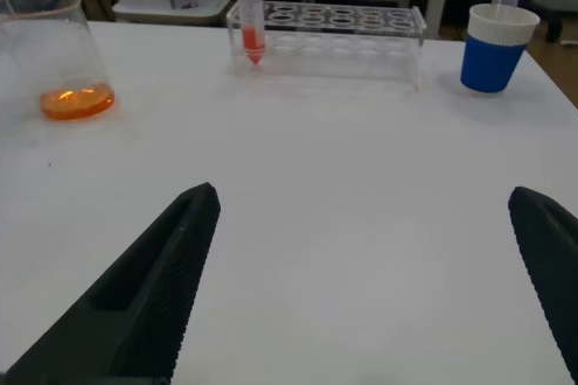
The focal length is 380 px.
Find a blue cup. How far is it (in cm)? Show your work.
Position in the image: (503, 25)
Edges: (466, 45), (522, 53)
Span in pixels = sqrt((522 - 466)^2 + (53 - 45)^2) = 57 px
Real span ≈ 6.5 cm
Depth = focal length * real span / span in pixels = 380 * 6.5 / 57 = 43.3 cm
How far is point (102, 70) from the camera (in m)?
0.411
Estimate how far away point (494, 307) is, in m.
0.262
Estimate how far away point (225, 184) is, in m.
0.341
